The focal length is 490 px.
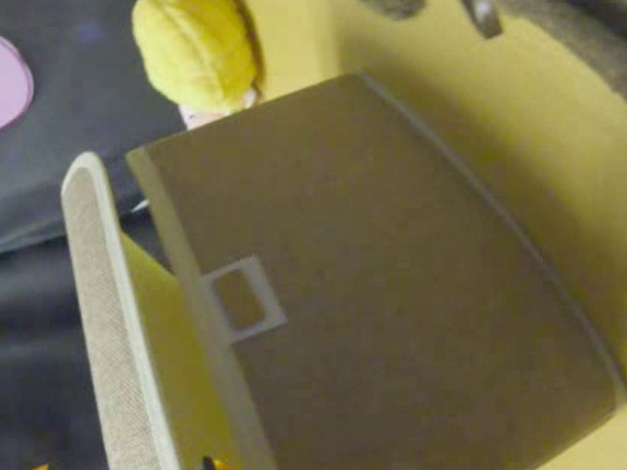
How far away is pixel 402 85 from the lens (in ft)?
0.975

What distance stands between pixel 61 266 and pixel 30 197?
0.696 feet

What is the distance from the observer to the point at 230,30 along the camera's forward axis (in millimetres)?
458

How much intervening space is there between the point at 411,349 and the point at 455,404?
31 mm

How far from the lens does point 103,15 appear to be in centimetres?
78.7

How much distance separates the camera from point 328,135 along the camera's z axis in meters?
0.279

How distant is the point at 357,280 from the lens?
0.697 ft

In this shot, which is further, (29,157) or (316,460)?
(29,157)

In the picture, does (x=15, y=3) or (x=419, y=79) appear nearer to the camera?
(x=419, y=79)

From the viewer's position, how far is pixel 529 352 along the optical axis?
0.194m

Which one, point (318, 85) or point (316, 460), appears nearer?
point (316, 460)

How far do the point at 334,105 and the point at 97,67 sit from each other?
77.2 cm

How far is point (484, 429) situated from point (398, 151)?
16.6 cm

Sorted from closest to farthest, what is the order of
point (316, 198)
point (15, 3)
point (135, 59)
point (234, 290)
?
1. point (234, 290)
2. point (316, 198)
3. point (15, 3)
4. point (135, 59)

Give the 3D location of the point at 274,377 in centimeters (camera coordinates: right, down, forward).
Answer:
(-1.3, 6.2, 18.3)

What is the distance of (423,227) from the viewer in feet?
0.769

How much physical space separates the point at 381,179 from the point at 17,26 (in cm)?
81.7

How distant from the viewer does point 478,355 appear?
19.3 cm

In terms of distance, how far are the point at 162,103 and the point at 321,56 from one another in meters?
0.723

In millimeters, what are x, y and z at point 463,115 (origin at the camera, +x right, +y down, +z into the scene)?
(86, -73, 257)

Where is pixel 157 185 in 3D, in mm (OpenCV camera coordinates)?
(-81, -31, 252)

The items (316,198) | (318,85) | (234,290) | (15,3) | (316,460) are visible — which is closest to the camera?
(316,460)

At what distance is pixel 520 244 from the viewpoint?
0.760 feet
